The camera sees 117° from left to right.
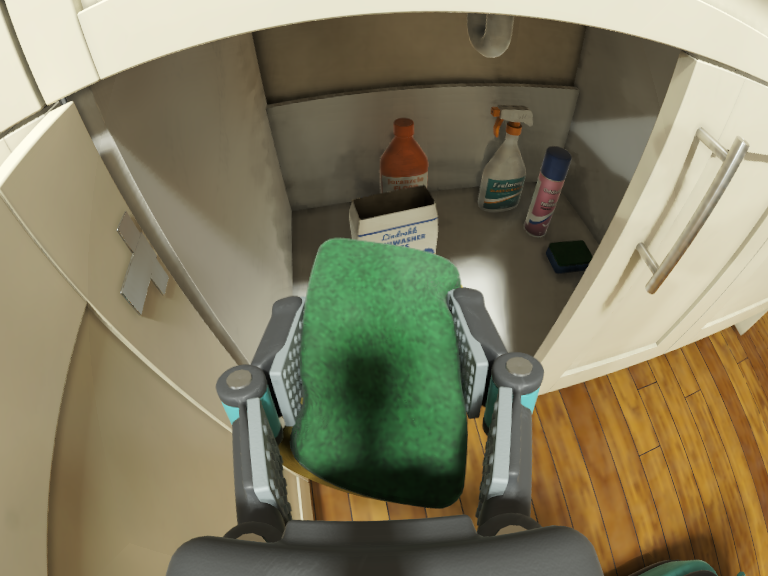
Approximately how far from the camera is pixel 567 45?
25.84 inches

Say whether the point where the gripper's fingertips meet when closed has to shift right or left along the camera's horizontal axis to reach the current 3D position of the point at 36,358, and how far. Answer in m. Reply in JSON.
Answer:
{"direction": "left", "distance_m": 0.127}

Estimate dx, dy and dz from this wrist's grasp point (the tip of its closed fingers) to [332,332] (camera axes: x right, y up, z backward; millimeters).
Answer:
(-16, 3, 8)

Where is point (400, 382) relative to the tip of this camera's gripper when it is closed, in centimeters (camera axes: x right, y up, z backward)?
(0.7, -1.2, 1.7)

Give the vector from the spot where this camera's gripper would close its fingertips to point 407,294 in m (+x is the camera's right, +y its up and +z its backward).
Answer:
(0.010, 0.016, -0.002)

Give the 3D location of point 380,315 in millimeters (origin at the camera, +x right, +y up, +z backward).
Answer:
(-1, -10, -133)

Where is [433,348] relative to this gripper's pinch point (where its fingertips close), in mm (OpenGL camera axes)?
(18, -2, 12)

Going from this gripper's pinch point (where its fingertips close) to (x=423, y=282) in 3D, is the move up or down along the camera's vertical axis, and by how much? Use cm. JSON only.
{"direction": "up", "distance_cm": 2.0}

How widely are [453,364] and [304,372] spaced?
0.048 meters

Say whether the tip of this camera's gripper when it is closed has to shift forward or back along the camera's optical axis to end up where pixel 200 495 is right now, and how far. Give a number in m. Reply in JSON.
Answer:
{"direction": "forward", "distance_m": 0.070}

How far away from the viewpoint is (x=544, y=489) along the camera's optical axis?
635mm

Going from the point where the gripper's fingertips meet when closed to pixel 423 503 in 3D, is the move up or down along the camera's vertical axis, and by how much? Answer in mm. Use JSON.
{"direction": "down", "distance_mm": 45}

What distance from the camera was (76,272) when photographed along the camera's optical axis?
128 mm

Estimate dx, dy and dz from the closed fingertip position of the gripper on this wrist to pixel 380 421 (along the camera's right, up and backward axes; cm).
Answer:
(0.1, -2.3, 2.3)

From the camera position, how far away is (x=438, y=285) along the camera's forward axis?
139 millimetres

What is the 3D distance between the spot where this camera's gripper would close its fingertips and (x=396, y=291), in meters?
0.018

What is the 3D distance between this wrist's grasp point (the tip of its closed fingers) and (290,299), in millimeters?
35

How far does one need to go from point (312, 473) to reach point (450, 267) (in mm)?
89

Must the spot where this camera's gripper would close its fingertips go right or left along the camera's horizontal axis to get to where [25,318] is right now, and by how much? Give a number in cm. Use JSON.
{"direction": "left", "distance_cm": 12.9}

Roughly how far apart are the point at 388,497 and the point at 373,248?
0.307 ft
